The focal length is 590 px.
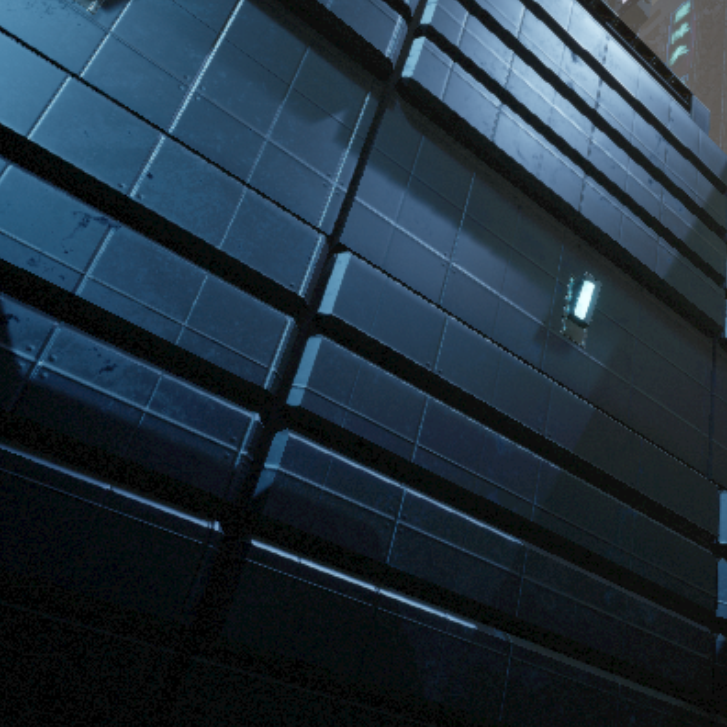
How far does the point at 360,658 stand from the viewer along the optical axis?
4368 millimetres

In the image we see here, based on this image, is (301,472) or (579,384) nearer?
(301,472)

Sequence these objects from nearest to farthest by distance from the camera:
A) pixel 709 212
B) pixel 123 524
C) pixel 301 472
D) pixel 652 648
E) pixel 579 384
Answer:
pixel 123 524
pixel 301 472
pixel 652 648
pixel 579 384
pixel 709 212

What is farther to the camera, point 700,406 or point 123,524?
point 700,406

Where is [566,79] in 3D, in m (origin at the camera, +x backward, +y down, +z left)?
(-8.55, -3.74, -2.71)

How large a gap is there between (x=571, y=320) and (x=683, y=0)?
79.7 m

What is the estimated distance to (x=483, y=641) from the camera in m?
5.00

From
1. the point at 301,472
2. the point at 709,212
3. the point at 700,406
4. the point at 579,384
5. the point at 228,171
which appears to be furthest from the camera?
the point at 709,212

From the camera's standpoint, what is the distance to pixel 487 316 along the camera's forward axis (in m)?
6.65

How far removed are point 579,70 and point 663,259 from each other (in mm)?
2854

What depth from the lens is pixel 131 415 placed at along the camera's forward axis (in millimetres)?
4117

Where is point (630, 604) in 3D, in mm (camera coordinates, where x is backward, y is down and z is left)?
(-6089, 2603, -2866)

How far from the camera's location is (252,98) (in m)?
5.91

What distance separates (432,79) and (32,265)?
4882 millimetres

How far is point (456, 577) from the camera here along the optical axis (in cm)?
507

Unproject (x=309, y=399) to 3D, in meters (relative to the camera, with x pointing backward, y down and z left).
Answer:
(-4.90, 0.32, 0.46)

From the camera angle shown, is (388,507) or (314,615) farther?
(388,507)

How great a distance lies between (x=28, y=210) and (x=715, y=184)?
10146 millimetres

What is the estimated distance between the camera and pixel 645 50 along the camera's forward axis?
10.9m

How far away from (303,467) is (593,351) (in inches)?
175

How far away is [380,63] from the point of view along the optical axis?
6.78 metres

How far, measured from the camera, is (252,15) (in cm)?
624

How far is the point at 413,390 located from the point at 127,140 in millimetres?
3130
